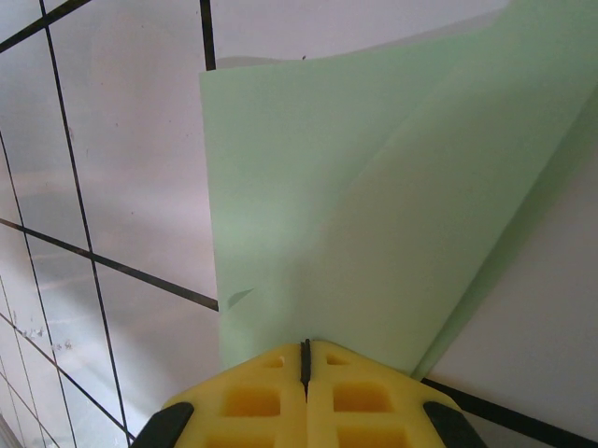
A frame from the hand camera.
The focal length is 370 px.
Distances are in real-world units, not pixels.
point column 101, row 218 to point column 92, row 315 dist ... 6.4 centimetres
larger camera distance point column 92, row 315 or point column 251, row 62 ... Point column 92, row 315
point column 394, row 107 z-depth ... 6.7 centimetres
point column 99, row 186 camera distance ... 15.0 centimetres
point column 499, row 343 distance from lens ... 6.5 centimetres
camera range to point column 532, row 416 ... 6.4 centimetres
